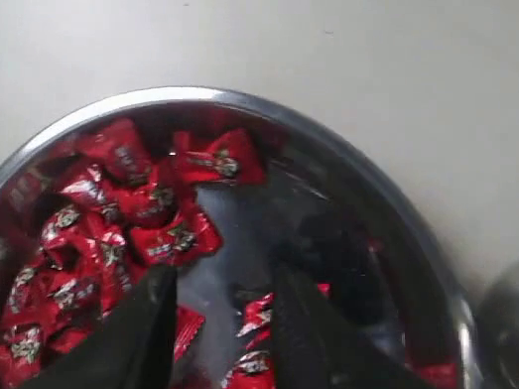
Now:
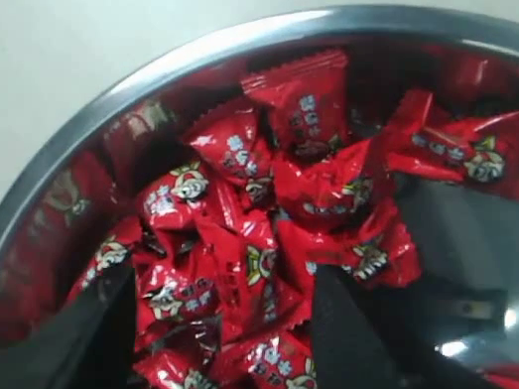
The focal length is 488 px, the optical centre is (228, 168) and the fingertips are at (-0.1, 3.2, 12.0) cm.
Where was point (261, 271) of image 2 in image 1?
[112, 257]
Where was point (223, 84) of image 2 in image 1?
[72, 151]
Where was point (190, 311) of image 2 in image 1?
[81, 298]
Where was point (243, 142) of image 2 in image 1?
[93, 184]
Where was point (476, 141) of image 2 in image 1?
[216, 153]
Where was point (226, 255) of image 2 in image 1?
[90, 253]
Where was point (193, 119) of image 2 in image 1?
[62, 177]
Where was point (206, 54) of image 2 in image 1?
[55, 134]
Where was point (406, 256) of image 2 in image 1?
[206, 231]
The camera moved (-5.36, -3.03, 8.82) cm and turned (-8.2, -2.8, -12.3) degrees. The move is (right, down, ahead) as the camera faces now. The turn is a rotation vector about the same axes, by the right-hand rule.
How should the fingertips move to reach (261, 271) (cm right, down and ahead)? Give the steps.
Match in image 1: (112, 257)
Lens distortion: small
Without the rotation = (112, 257) rotated by (8.2, 2.8, 12.3) degrees = (130, 163)
Disparity in x = 130 - 261 = -131 px
Pixels from centre = 130 - 228 = -98 px
Depth = (focal length · move right - pixels from centre · move ahead) / disparity = (488 · (-5.36) - (-98) · 8.82) / (-131) = (-2615.68 - (-864.36)) / (-131) = -1751.32 / (-131) = 13.4 cm
Right of the camera = (x - centre x) · depth / focal length = (261 - 228) · 13.4 / 488 = 0.9 cm
Down from the camera = (y - centre y) · depth / focal length = (271 - 168) · 13.4 / 488 = 2.8 cm
From the fingertips = (right, down, depth) - fingertips = (0.9, 2.8, 13.4) - (-0.1, 3.2, 12.0) = (1.0, -0.4, 1.4) cm
Between the fingers? maybe
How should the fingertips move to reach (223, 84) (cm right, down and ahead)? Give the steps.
Match in image 1: (72, 151)
Lens distortion: small
Without the rotation = (72, 151) rotated by (8.2, 2.8, 12.3) degrees = (110, 51)
Disparity in x = 110 - 223 = -113 px
Pixels from centre = 110 - 228 = -118 px
Depth = (focal length · move right - pixels from centre · move ahead) / disparity = (488 · (-5.36) - (-118) · 8.82) / (-113) = (-2615.68 - (-1040.76)) / (-113) = -1574.92 / (-113) = 13.9 cm
Right of the camera = (x - centre x) · depth / focal length = (223 - 228) · 13.9 / 488 = -0.1 cm
Down from the camera = (y - centre y) · depth / focal length = (84 - 168) · 13.9 / 488 = -2.4 cm
From the fingertips = (right, down, depth) - fingertips = (-0.1, -2.4, 13.9) - (-0.1, 3.2, 12.0) = (0.0, -5.6, 1.9) cm
Between the fingers? no
